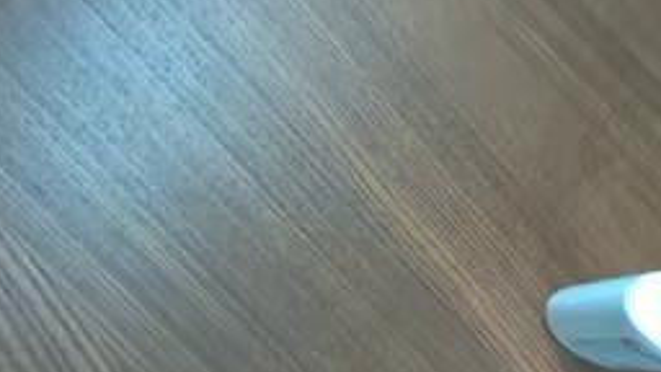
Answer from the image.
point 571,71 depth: 390 millimeters
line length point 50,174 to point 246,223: 83 millimeters
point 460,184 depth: 375 millimeters
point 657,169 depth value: 385 millimeters
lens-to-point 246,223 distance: 365 millimeters
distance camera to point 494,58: 388 millimeters
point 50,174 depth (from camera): 363 millimeters
